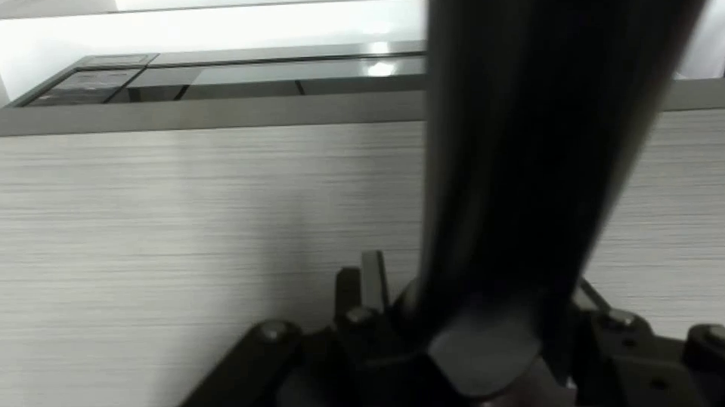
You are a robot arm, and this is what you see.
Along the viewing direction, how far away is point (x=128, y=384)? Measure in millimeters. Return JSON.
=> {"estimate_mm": 313}
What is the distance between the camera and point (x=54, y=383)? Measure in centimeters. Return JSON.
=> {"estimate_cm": 31.4}
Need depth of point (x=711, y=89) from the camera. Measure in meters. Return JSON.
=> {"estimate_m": 0.246}
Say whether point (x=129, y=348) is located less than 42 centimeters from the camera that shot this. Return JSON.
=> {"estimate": true}
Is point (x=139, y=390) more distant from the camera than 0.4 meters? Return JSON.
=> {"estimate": false}
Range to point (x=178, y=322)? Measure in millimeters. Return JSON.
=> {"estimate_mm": 290}
